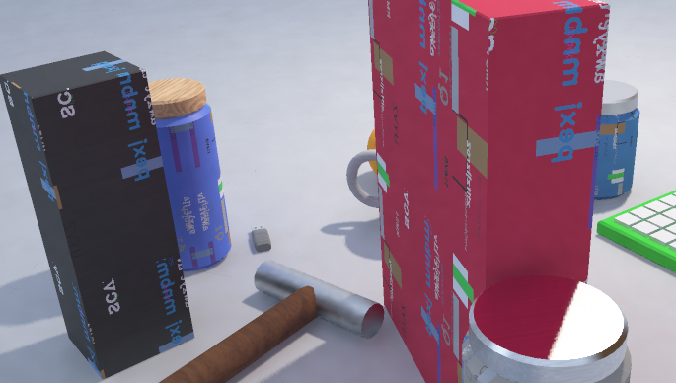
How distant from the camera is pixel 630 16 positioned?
134.0 cm

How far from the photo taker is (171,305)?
1.861 ft

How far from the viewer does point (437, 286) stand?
18.08 inches

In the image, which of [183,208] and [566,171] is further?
[183,208]

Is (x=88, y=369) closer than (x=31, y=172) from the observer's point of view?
No

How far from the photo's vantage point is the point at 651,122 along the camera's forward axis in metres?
0.91

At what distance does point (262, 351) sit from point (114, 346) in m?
0.10

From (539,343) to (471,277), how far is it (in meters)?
0.07

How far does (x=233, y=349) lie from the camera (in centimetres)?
53.4

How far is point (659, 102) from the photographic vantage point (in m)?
0.96

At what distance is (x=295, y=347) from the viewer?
0.57 meters

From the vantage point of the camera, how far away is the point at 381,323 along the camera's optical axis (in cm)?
57.9

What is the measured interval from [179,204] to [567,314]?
379 millimetres

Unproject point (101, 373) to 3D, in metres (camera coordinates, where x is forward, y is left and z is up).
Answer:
(0.550, 0.164, -0.126)

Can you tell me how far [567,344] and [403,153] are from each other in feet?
0.62

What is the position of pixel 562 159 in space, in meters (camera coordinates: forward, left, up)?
(0.360, -0.103, 0.015)

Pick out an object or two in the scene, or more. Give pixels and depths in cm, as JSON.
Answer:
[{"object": "hammer", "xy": [247, 345], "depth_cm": 54.1}, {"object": "jar", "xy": [191, 171], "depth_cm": 63.5}, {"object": "USB stick", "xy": [261, 238], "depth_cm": 70.4}, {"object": "box", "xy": [102, 205], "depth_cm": 51.1}]
